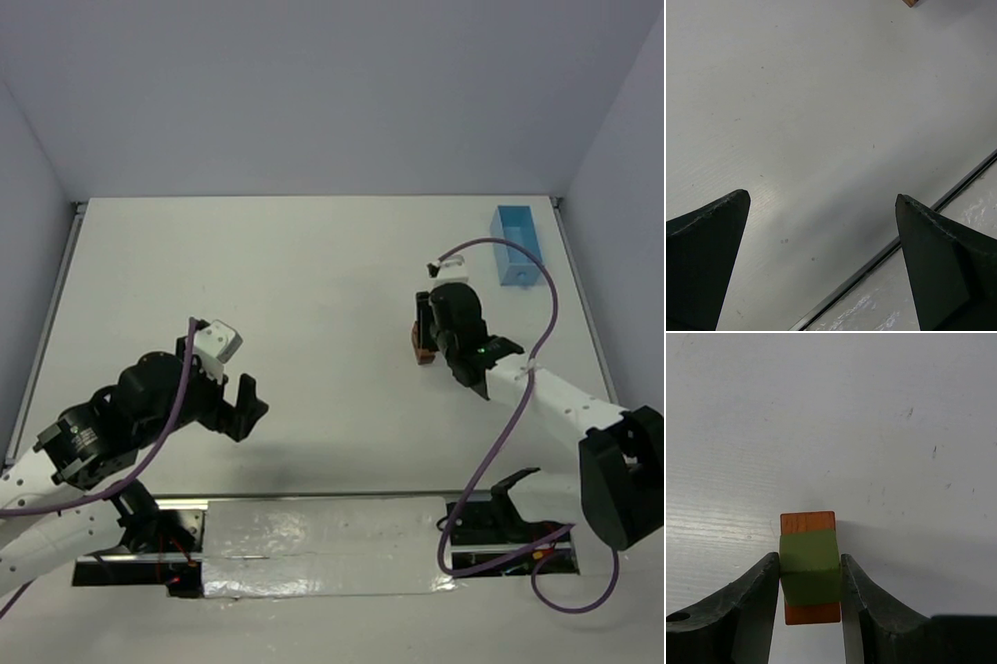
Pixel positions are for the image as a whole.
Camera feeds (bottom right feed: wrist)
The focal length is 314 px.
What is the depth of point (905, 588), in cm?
23.8
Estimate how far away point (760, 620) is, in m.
0.11
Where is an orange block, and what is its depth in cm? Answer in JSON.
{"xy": [807, 522], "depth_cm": 16.5}
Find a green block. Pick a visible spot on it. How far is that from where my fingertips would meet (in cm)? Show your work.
Where the fingertips would meet: pixel (808, 561), depth ≈ 14.9 cm
Green block: pixel (809, 554), depth ≈ 15.1 cm
Ahead = object depth − fingertip depth = 15.1 − 14.9 = 0.2 cm
Right of the fingertips ≈ 0.0 cm
Down from the fingertips ≈ -0.3 cm
Straight-line distance = √(ahead² + right² + down²) = √(0.2² + 0.0² + (-0.3)²) = 0.4 cm
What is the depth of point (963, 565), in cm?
24.0
